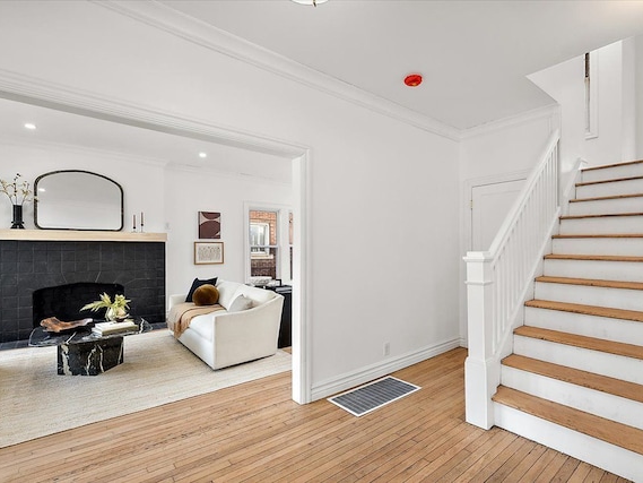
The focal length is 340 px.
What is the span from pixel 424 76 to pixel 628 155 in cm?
326

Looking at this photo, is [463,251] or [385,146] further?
[463,251]

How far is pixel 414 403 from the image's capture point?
2681 millimetres

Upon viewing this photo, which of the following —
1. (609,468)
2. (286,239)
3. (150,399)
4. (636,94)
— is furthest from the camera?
(286,239)

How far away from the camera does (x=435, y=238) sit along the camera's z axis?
379cm

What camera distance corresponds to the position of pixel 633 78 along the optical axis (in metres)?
4.31

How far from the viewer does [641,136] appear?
4261 mm

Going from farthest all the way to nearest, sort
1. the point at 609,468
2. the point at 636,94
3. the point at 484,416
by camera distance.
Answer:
the point at 636,94
the point at 484,416
the point at 609,468

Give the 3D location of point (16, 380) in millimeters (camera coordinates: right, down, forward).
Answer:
(-2863, 1309, 3329)

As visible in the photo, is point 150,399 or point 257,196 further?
point 257,196

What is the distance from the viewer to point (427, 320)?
3.69 meters

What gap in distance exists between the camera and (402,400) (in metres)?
2.73

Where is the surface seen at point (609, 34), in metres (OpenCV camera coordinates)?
(1.96, -1.41, 2.22)

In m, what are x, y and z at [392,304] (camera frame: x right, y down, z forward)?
(0.71, 0.63, 3.33)

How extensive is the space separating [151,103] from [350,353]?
2392mm

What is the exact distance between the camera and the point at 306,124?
2.72 m

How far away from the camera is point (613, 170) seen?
3.34 m

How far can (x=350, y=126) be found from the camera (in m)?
3.01

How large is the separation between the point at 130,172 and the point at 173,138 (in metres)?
1.43

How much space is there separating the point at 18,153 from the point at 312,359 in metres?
4.95

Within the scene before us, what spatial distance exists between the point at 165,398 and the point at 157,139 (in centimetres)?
330

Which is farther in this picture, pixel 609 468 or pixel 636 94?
pixel 636 94

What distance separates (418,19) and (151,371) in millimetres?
3842
